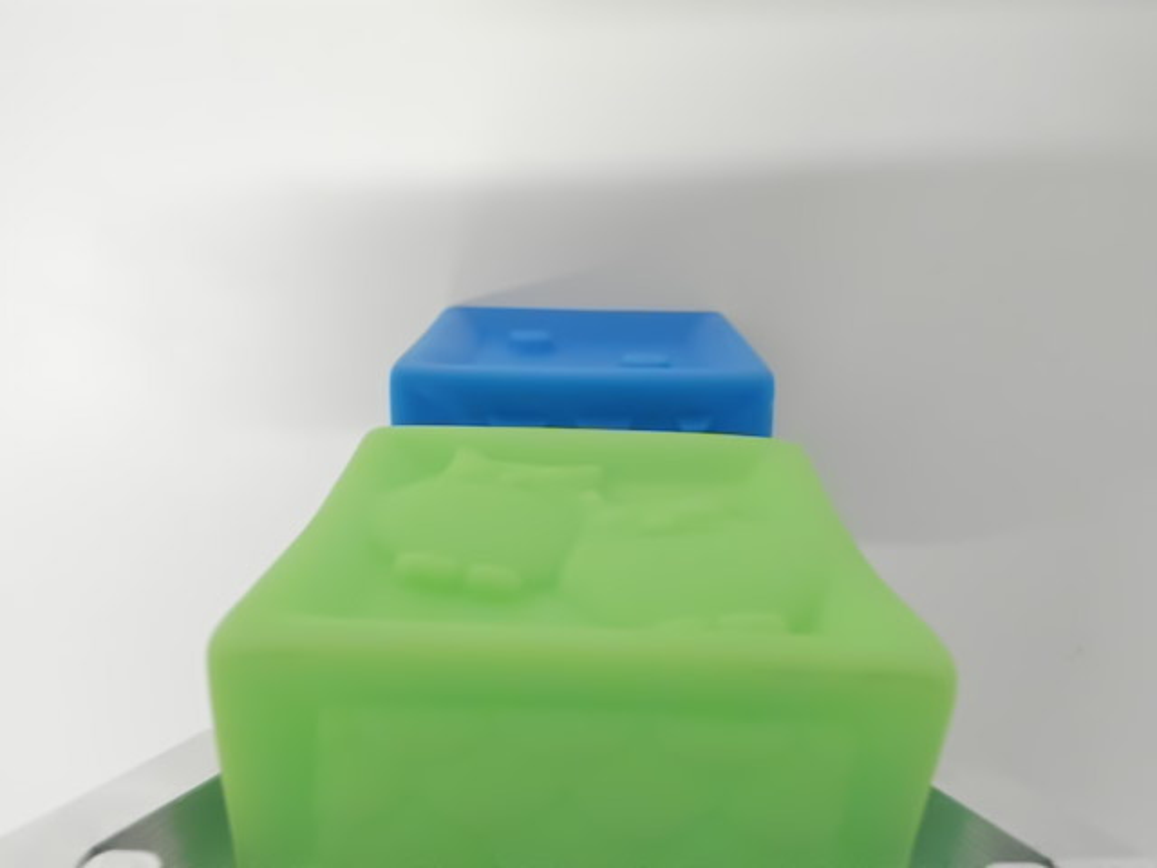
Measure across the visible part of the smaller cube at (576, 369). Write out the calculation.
Real size ≈ 5.2 cm
Opposite edges: (397, 364), (773, 375)
Size in the image = sqrt((773 - 397)^2 + (375 - 364)^2) = 376 px
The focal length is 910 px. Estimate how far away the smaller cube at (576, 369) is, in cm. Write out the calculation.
Distance from the camera = focal length * real size / size in the image = 910 * 5.2 / 376 = 12.6 cm
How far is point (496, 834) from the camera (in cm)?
7.6
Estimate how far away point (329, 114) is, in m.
0.17
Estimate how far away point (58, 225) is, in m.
0.17
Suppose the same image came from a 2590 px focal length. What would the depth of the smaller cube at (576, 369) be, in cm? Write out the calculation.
Distance from the camera = focal length * real size / size in the image = 2590 * 5.2 / 376 = 35.8 cm
